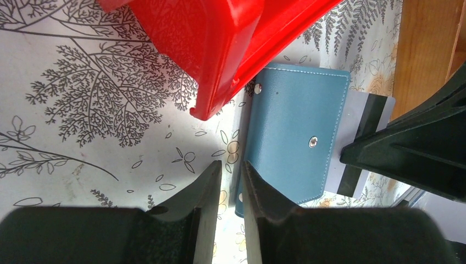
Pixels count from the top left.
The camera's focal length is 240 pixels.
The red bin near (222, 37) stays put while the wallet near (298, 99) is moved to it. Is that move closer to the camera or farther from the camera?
closer
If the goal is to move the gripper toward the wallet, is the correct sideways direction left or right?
right
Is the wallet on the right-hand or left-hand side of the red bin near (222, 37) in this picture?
right
